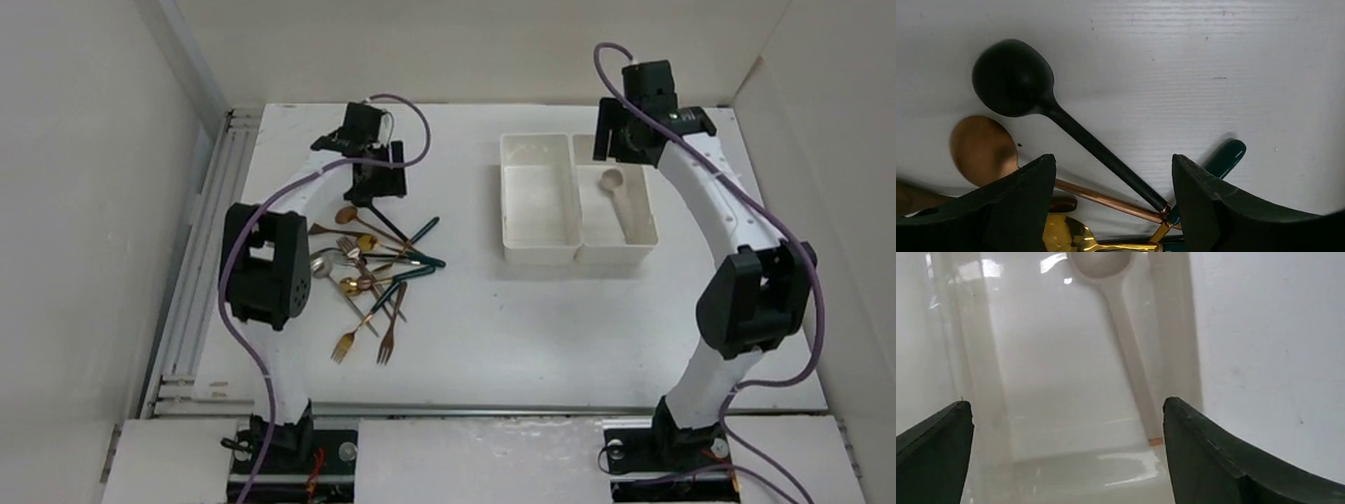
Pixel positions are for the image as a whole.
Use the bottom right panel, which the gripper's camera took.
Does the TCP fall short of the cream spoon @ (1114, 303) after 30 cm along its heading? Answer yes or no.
no
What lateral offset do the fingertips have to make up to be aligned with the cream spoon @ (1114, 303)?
right by 2.9 cm
